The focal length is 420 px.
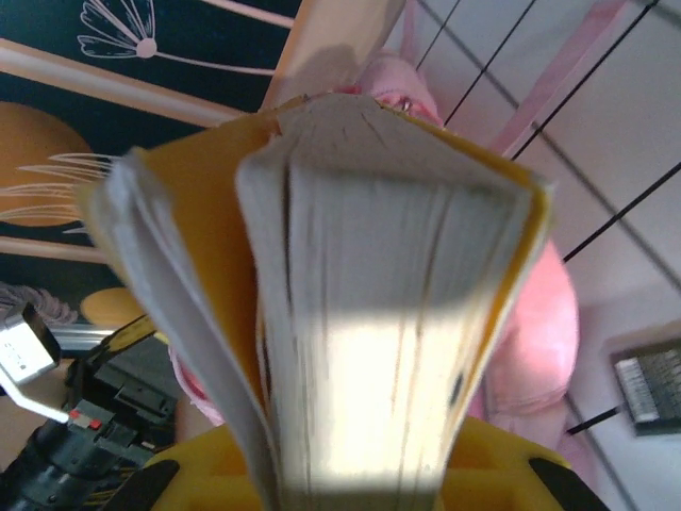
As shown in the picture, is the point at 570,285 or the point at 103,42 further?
the point at 103,42

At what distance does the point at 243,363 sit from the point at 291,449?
0.013 meters

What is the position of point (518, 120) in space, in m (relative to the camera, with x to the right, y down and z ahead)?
(0.151, -0.118, 0.353)

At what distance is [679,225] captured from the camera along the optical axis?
24.6cm

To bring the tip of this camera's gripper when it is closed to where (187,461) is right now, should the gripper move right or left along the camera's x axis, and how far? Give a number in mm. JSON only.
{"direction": "left", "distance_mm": 25}

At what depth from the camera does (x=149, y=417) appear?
0.297 meters

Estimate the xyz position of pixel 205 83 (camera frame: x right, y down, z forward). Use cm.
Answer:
(-18.9, -24.8, 58.7)

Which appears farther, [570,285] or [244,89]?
[244,89]

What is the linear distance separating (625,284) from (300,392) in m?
0.286

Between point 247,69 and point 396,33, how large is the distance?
0.687ft

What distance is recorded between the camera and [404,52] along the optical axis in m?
0.516

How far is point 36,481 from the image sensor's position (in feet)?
0.896

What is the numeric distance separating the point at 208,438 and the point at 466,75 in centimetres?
43.3

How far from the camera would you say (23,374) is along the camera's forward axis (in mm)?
260

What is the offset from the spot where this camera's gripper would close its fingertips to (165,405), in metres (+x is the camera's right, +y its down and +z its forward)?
(-0.129, 0.071, 0.209)

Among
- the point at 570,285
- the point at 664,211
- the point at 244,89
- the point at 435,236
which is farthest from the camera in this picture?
the point at 244,89

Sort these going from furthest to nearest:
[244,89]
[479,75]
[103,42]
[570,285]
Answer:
[244,89] > [103,42] > [479,75] > [570,285]

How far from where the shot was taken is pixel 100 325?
3.111ft

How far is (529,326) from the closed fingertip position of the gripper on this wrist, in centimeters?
23.2

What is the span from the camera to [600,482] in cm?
26.6

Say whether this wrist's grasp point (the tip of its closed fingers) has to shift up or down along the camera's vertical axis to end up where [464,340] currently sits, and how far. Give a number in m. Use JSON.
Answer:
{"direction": "up", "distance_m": 0.024}

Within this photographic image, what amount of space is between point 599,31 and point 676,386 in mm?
247

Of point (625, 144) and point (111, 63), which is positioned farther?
point (111, 63)

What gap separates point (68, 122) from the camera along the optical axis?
0.586m

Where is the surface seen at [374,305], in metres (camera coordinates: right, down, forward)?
(0.004, 0.005, 0.049)

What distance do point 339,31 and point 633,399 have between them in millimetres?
536

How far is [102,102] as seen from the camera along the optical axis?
57.5 cm
